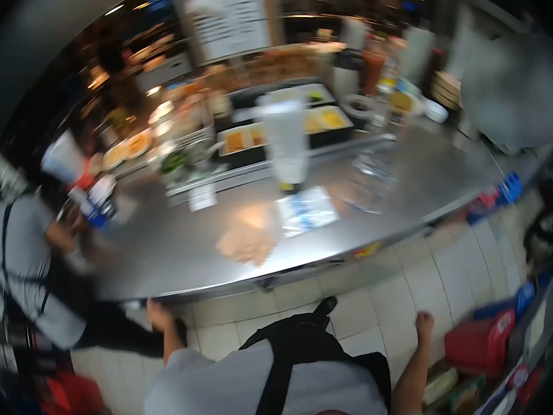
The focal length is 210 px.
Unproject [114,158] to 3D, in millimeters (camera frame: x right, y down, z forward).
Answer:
(-817, -248, 819)

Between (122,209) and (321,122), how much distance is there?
0.956 meters

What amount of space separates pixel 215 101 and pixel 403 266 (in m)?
1.469

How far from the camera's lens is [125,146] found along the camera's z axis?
0.850 m

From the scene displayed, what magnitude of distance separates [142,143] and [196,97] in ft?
1.254

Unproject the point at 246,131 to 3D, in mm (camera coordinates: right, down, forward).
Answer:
(-106, -269, 716)

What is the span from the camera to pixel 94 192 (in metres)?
0.759

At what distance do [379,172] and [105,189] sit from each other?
1.196 m

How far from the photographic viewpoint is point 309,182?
2.204 feet

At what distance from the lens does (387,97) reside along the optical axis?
2.368 feet

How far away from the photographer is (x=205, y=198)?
695 millimetres

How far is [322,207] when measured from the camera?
62.6 centimetres

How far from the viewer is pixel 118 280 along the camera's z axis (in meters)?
0.794

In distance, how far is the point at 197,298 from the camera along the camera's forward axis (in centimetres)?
126.7

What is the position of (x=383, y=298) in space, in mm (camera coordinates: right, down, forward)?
(701, 586, 1157)

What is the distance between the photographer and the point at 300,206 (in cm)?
63.6
